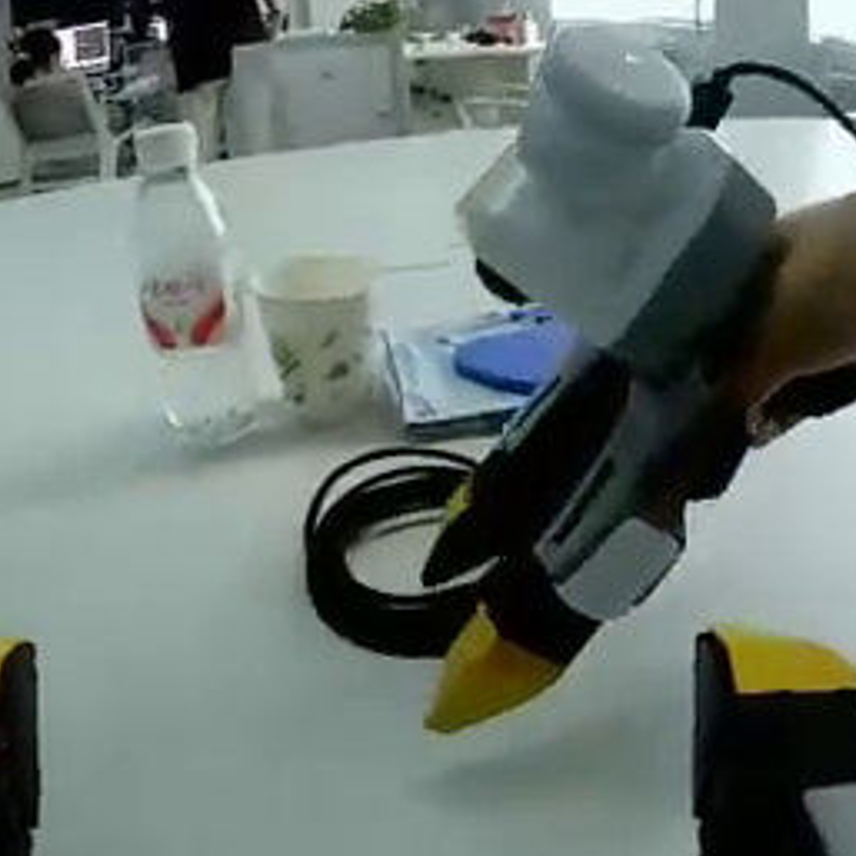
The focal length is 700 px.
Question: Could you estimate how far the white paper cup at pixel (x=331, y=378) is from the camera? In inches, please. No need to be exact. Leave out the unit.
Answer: 15

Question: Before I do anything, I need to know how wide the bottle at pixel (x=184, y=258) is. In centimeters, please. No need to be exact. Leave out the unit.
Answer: 5

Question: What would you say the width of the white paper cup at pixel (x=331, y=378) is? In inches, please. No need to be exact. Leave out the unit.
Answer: 2

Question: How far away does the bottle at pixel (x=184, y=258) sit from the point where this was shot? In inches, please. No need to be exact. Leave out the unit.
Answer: 14

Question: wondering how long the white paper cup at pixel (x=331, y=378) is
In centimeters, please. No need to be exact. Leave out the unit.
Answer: 10

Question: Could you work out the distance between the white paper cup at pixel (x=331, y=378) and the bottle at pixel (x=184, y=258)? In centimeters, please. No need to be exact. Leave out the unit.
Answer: 10

